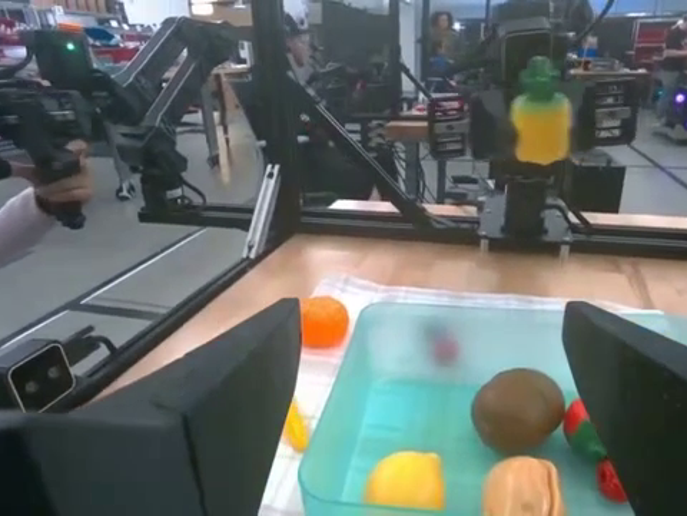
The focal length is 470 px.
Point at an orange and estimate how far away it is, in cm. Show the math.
Location: (324, 313)
Edges: (324, 297), (324, 347)
Span in pixels = 347 - 297 = 50 px
Physical span ≈ 4.6 cm
Distance = focal length · physical span / span in pixels = 470 · 4.6 / 50 = 43.2 cm
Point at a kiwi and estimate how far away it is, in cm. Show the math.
Location: (518, 403)
Edges: (484, 442), (549, 377)
Span in pixels = √((549 - 484)² + (442 - 377)²) = 92 px
Physical span ≈ 6.1 cm
Distance = focal length · physical span / span in pixels = 470 · 6.1 / 92 = 31.2 cm
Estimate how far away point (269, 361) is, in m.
0.085
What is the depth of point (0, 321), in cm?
219.7
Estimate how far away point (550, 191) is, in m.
0.636
